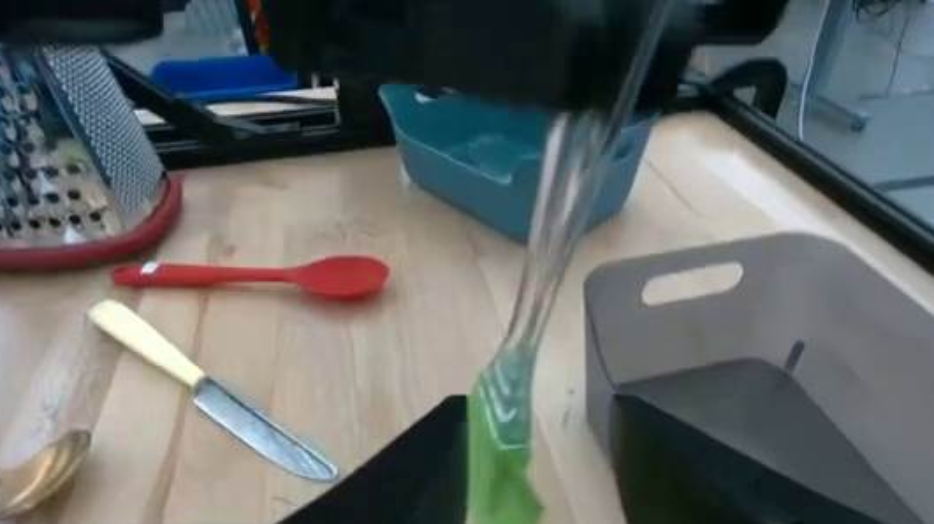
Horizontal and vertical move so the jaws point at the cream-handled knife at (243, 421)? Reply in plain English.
Needs 14.0cm left and 10.2cm down to point at the cream-handled knife at (243, 421).
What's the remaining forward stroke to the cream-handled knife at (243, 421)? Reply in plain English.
17.0cm in the pointing direction.
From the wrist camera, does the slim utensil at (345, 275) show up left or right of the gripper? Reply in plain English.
Going by the photo, left.
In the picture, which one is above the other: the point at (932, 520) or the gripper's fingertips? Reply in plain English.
The gripper's fingertips appear above the point at (932, 520) in the picture.
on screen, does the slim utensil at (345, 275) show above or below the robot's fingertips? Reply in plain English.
The slim utensil at (345, 275) appears above the robot's fingertips in the image.
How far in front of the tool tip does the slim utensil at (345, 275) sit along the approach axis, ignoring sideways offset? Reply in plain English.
It's 27.5cm.
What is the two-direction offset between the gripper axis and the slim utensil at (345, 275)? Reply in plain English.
To center the slim utensil at (345, 275) on the tool axis, the gripper moves 10.4cm left and 5.1cm down.
